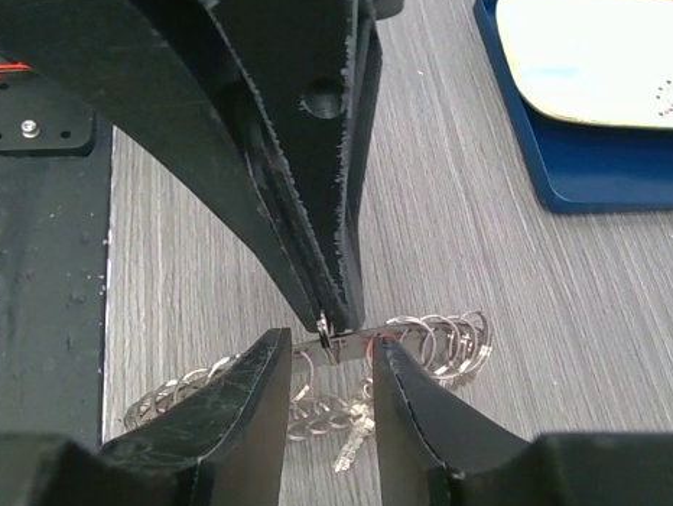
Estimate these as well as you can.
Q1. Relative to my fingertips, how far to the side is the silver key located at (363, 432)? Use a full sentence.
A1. In the left-right direction, the silver key located at (363, 432) is displaced from the claw by 1.5 centimeters right.

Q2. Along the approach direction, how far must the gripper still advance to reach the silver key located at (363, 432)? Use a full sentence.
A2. The approach-axis offset between the TCP and the silver key located at (363, 432) is 4.7 centimeters.

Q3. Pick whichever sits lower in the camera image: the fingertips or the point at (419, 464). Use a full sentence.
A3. The point at (419, 464) is lower in the camera image.

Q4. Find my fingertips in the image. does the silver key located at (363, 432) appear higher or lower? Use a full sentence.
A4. In the image, the silver key located at (363, 432) appears lower than the fingertips.

